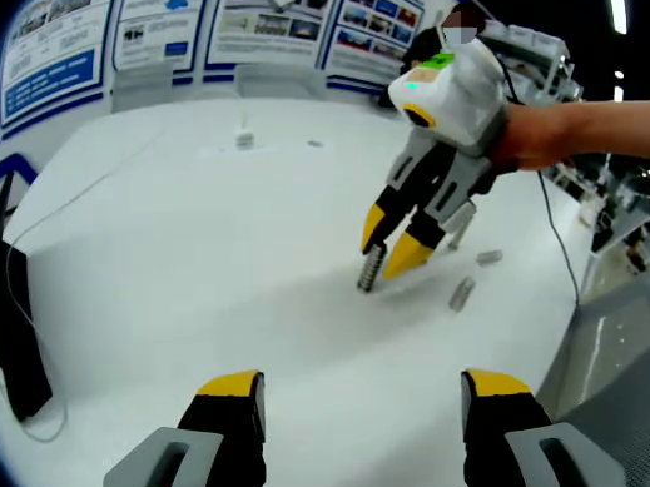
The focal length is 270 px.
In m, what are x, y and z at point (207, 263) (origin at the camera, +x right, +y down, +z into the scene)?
(-0.121, 0.019, 0.252)

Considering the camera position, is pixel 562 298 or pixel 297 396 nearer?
pixel 297 396

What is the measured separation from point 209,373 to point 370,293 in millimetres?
169

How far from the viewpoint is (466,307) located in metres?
0.265

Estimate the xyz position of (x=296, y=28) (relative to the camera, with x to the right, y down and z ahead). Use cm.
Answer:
(-30.0, -174.6, 163.2)

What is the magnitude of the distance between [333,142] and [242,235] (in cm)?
42.0

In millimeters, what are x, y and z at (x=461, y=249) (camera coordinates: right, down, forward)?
(200, 9, 354)

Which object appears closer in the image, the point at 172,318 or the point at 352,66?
the point at 172,318

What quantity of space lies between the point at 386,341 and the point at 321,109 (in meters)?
0.941

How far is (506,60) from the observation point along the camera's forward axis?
244.8cm

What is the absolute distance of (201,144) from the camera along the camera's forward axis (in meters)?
0.482

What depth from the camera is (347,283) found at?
0.267 metres

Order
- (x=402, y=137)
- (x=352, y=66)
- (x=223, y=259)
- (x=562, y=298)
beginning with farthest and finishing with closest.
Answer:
(x=352, y=66) → (x=402, y=137) → (x=562, y=298) → (x=223, y=259)

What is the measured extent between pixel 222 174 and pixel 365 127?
59.5 cm

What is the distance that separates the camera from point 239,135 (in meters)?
0.452

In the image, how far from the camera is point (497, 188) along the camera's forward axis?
664 mm

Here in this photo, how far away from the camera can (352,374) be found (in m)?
0.190

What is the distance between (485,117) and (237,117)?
713 mm

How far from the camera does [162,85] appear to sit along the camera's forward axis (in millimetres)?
1311

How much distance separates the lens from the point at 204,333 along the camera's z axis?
0.637 ft

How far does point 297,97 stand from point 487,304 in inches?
44.20

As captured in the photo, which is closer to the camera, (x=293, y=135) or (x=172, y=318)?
(x=172, y=318)

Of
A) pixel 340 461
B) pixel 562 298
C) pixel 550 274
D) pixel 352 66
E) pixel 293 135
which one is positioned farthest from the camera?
pixel 352 66
